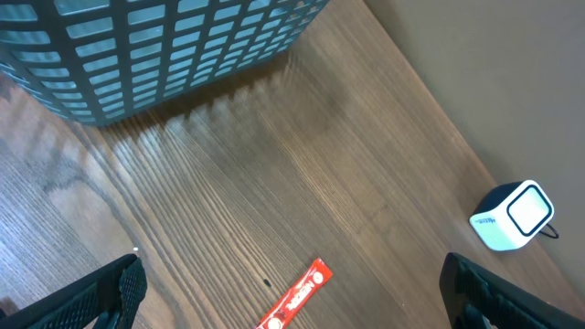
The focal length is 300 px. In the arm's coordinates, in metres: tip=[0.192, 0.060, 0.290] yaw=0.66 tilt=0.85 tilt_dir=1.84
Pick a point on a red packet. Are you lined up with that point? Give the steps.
Red packet: at (295, 302)
Where the gripper would land, going straight down: (192, 261)
Error right in the picture ≈ 0.138 m
Error up in the picture ≈ -0.050 m
Picture right, in the arm's axes = (cos(yaw), sin(yaw)) = (cos(0.66), sin(0.66)) = (0.790, 0.613)
Picture up, in the arm's axes = (-sin(yaw), cos(yaw)) = (-0.613, 0.790)
Move = error right × picture right + error up × picture up = 0.138 × (0.790, 0.613) + (-0.050) × (-0.613, 0.790) = (0.140, 0.045) m
New position = tip + move = (0.192, 0.060) + (0.140, 0.045) = (0.332, 0.105) m
Length of the move = √(0.140² + 0.045²) = 0.147 m
Lined up (within 0.02 m)? 0.147 ≥ 0.02, so no
